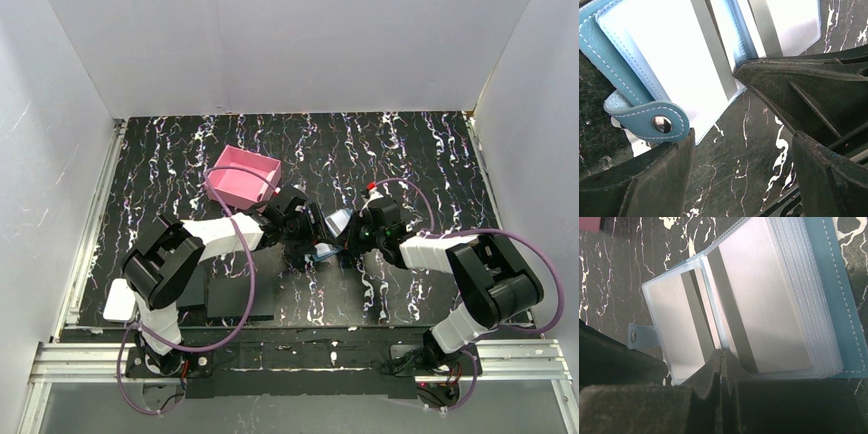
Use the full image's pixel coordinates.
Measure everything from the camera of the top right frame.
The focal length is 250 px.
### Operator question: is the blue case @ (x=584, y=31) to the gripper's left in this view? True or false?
True.

